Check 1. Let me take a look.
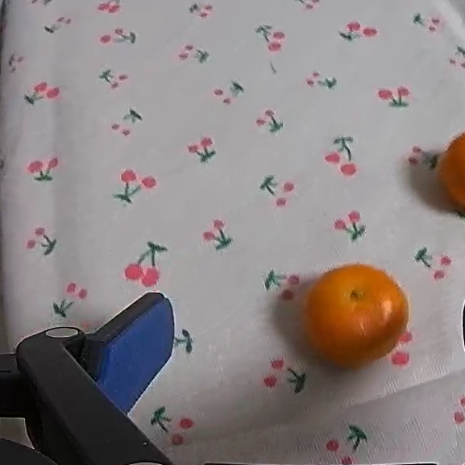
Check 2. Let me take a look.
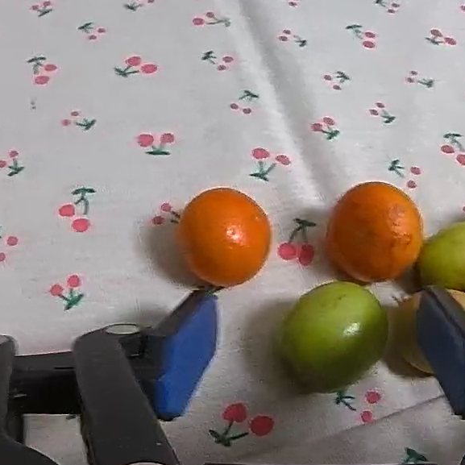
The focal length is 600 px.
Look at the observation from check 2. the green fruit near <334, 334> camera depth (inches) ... 6
